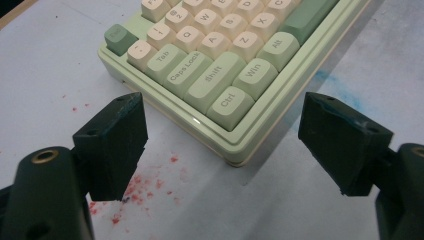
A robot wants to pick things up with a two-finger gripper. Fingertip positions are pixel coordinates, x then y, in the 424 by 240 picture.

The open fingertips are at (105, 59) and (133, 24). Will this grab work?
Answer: Yes

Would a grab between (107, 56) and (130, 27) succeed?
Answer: Yes

